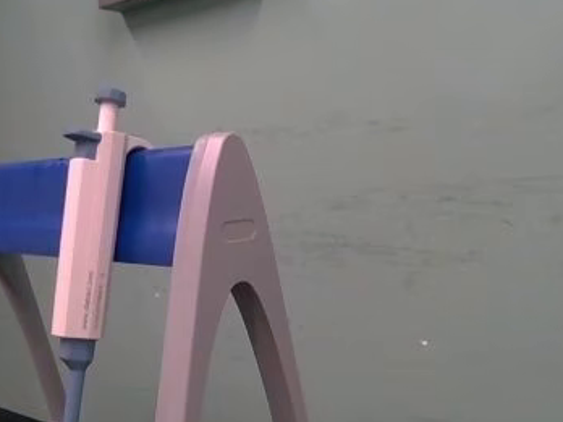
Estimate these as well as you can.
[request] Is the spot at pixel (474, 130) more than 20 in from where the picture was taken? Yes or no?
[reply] Yes.
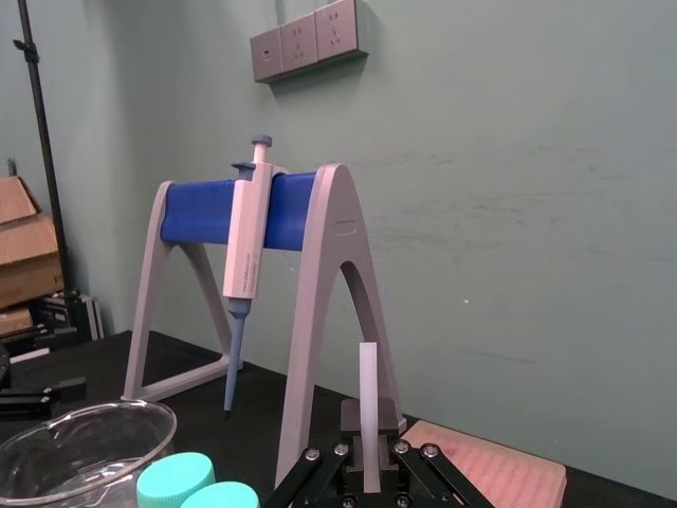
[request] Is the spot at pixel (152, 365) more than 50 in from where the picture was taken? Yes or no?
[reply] No.
